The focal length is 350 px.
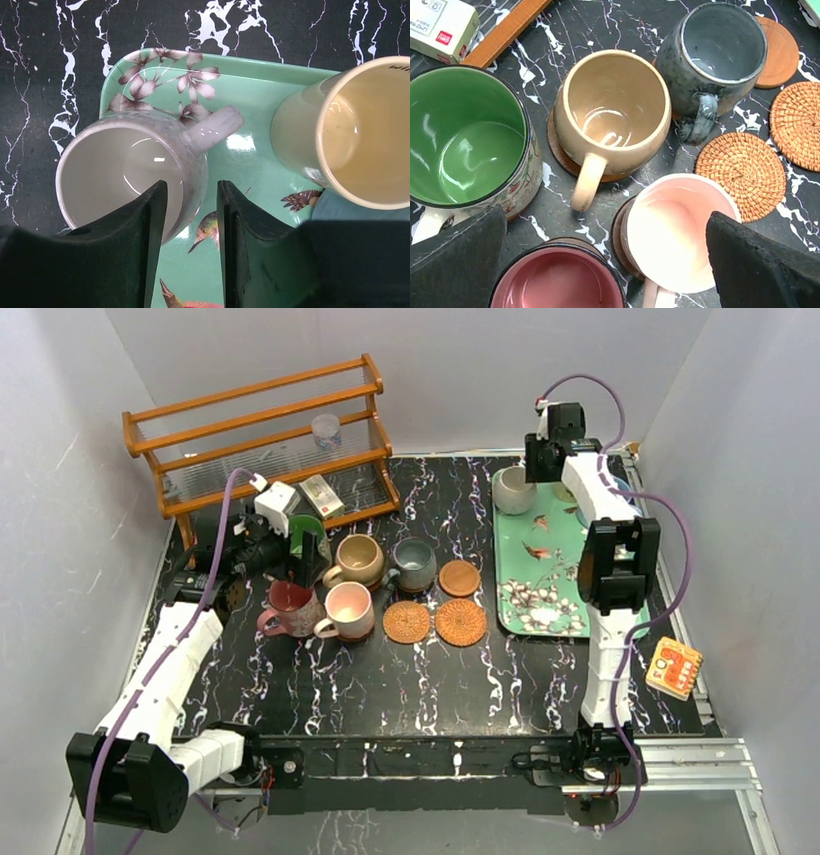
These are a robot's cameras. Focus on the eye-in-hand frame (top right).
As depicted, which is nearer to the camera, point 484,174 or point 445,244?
point 445,244

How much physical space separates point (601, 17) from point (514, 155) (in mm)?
191

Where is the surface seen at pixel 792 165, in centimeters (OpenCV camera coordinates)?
(19.5, 1.3, 38.9)

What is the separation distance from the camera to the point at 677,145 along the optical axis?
38.0cm

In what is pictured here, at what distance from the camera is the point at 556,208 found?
1.141 ft

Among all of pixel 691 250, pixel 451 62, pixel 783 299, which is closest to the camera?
pixel 783 299

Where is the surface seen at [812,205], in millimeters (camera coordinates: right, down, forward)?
(212, 55, 379)

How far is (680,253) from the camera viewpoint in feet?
1.011

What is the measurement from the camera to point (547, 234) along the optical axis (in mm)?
340

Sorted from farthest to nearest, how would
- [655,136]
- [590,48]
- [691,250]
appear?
1. [590,48]
2. [691,250]
3. [655,136]

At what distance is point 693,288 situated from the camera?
25.0cm

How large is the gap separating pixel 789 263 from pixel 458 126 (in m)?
0.306

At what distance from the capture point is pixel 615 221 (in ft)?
1.137

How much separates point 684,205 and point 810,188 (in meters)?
0.170

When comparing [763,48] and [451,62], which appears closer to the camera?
[763,48]

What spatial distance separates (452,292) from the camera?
99 millimetres

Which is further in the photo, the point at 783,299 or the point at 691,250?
the point at 691,250

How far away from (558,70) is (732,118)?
0.651 feet

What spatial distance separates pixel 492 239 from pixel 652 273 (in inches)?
6.10

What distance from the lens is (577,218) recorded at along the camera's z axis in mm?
347

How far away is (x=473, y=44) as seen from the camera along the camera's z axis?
1.253 ft

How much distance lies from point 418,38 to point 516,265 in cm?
25.0

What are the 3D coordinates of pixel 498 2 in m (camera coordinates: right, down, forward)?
(-0.130, -0.170, 0.401)
